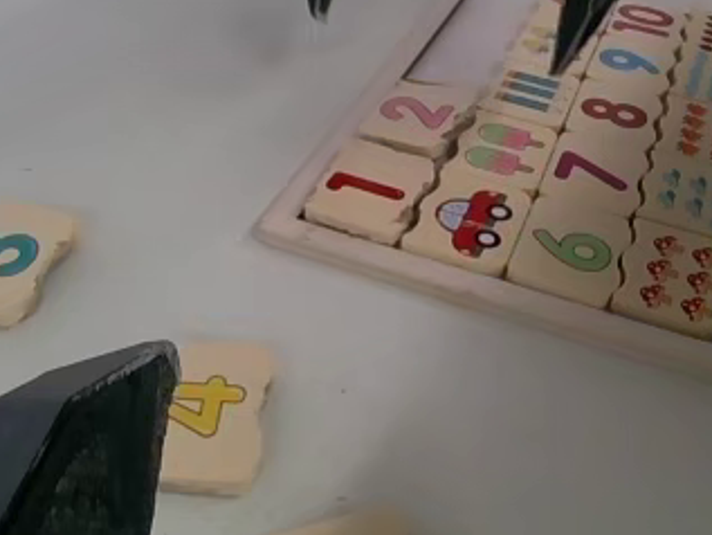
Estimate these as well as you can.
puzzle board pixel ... 490,300
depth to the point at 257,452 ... 0.179 meters.
